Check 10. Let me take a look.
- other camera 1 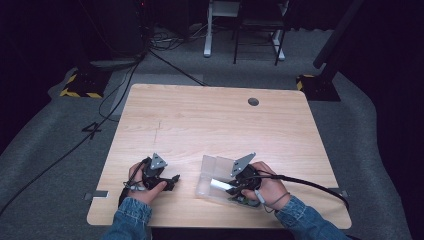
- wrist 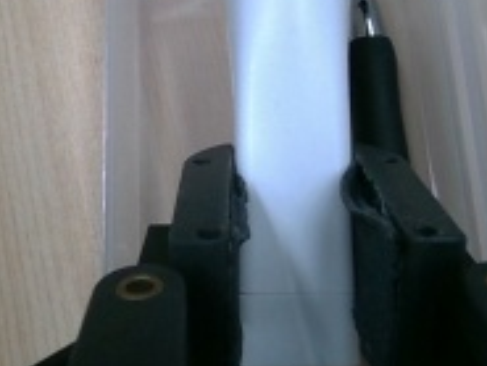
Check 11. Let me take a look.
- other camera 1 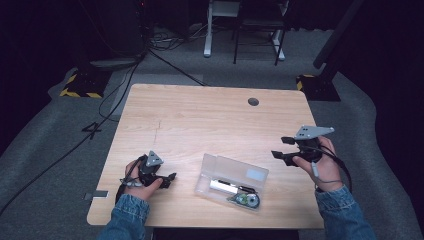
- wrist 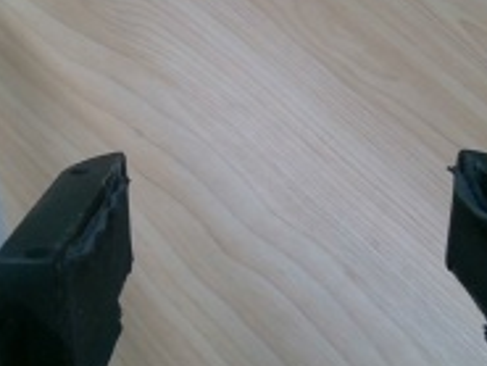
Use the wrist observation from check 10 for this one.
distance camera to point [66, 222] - 5.3 inches
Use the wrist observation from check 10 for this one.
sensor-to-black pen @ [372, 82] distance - 4.9 inches
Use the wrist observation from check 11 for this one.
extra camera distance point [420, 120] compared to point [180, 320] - 2.1 inches
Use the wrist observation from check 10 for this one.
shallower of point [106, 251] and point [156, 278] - point [156, 278]
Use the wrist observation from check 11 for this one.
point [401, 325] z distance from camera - 8.9 inches
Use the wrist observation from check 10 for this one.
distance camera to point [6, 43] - 5.7 inches
